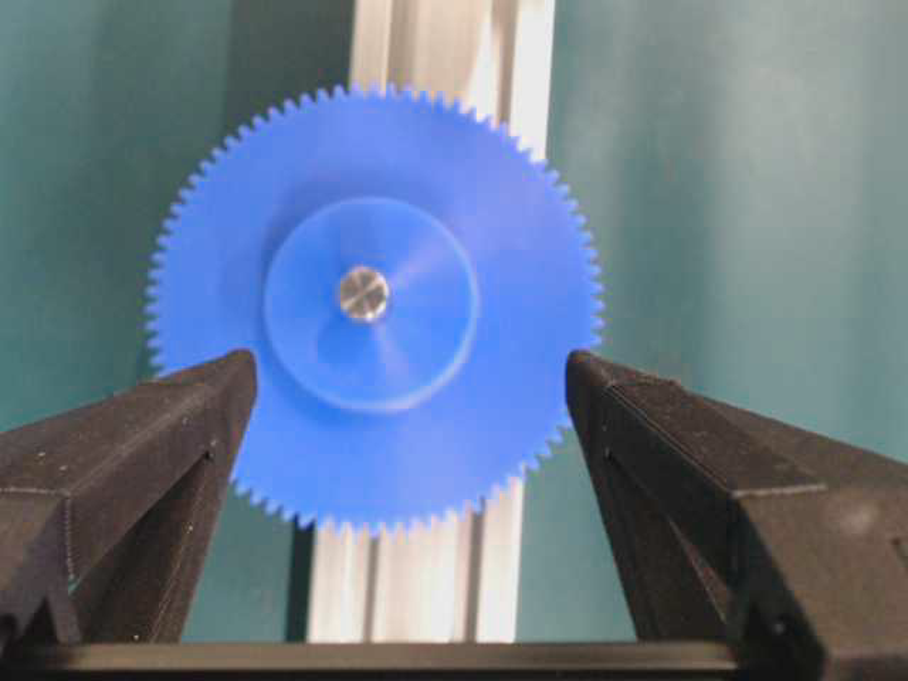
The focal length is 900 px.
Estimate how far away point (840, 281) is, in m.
0.280
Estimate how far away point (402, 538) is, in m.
0.254
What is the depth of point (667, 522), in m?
0.133
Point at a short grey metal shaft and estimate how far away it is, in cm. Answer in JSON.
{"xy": [365, 295], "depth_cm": 20.2}
